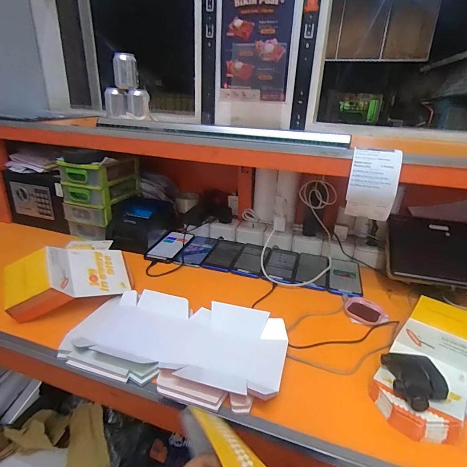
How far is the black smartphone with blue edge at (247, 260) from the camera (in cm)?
80.8
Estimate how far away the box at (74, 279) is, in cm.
58.9
